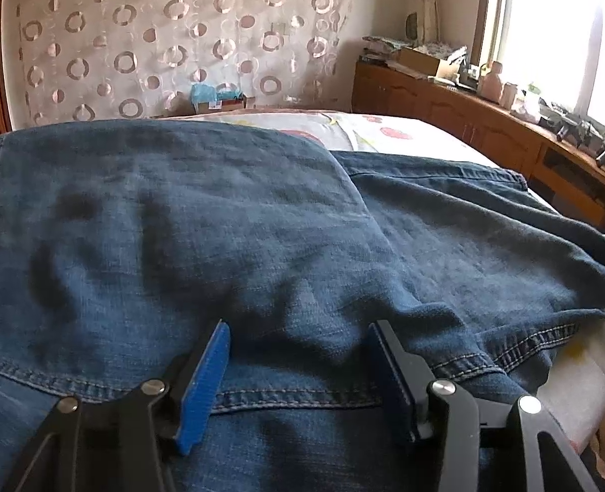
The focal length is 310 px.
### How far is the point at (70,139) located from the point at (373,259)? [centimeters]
Somewhere around 20 cm.

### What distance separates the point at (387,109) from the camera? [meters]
I'd say 1.83 m.

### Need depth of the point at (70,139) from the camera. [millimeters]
Looks like 151 mm.

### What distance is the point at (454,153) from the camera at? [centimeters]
It's roughly 37 cm from the lens.

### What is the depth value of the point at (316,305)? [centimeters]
Around 12 cm.

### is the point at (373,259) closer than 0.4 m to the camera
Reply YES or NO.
YES

